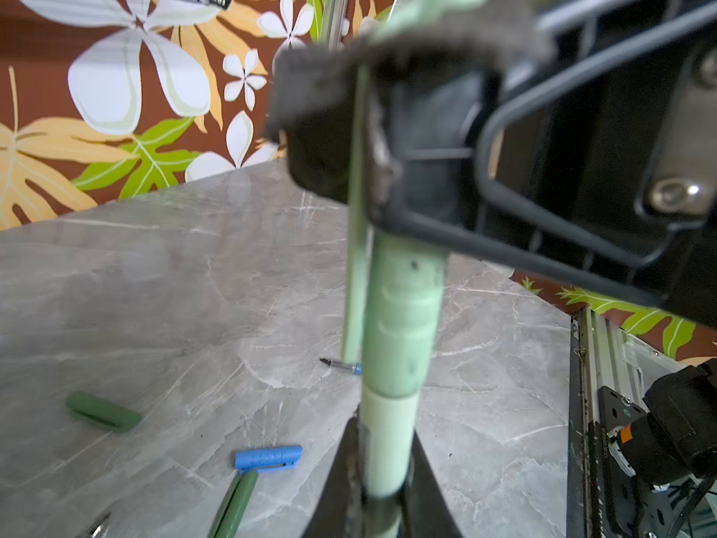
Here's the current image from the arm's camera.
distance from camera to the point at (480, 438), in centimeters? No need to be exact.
35 cm

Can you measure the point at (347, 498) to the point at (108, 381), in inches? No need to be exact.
13 in

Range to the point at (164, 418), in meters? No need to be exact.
0.29 m

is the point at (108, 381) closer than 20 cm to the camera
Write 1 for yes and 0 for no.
0

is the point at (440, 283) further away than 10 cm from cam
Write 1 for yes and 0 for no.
0

